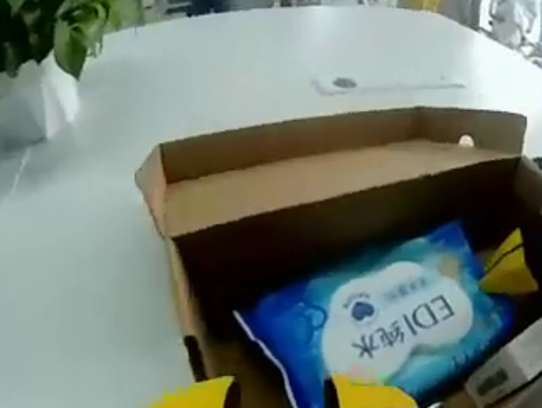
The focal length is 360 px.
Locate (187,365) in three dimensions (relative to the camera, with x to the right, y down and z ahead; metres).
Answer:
(-0.058, 0.110, 0.223)

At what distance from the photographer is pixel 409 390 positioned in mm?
180

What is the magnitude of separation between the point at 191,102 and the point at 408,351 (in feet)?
1.434

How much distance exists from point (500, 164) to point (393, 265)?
13.0 cm

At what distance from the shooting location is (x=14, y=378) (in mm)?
201

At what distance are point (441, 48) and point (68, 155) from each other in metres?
0.817

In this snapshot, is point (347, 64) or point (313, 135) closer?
point (313, 135)

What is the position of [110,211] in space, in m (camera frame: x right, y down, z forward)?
(-0.163, 0.006, 0.334)

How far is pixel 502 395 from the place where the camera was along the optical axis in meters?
0.162

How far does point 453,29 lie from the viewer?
90.4 cm

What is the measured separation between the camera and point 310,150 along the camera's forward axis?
366 millimetres

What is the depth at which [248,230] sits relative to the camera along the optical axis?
0.679ft

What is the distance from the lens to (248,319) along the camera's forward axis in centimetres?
21.7

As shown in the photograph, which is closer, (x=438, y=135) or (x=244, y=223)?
(x=244, y=223)

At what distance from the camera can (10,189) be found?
0.369 meters

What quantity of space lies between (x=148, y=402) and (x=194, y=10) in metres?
2.974

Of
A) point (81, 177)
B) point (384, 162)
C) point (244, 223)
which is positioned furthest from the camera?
point (81, 177)
